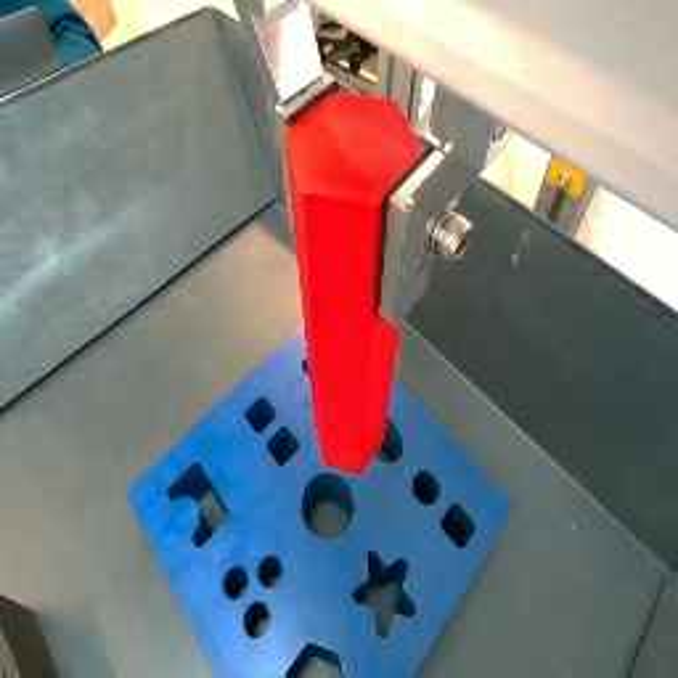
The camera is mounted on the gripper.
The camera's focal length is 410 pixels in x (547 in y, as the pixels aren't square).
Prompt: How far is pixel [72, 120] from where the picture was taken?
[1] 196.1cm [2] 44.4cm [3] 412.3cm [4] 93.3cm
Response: [2] 44.4cm

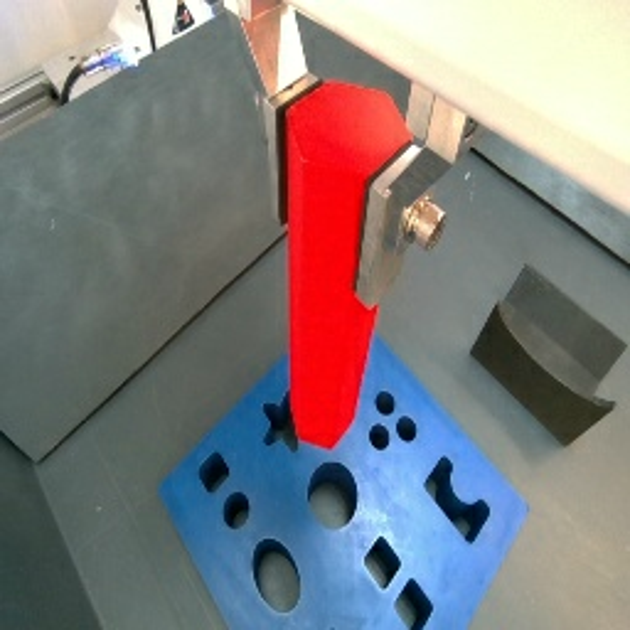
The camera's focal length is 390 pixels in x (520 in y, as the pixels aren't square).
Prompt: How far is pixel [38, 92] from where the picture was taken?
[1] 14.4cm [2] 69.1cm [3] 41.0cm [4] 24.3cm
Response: [2] 69.1cm

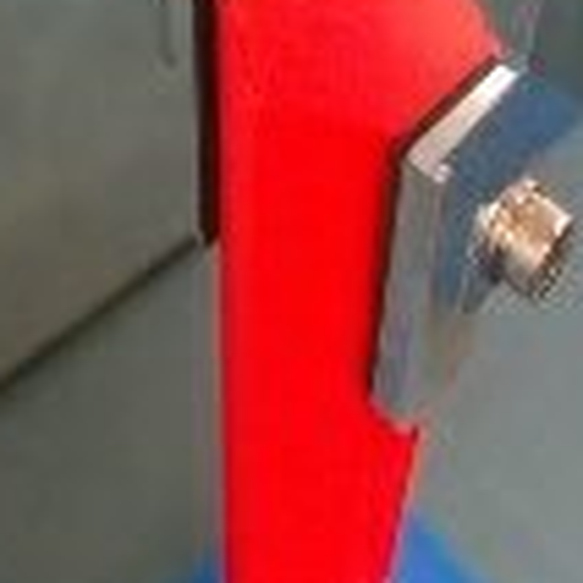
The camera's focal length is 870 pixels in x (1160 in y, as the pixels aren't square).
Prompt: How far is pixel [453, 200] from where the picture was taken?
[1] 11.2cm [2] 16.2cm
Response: [1] 11.2cm

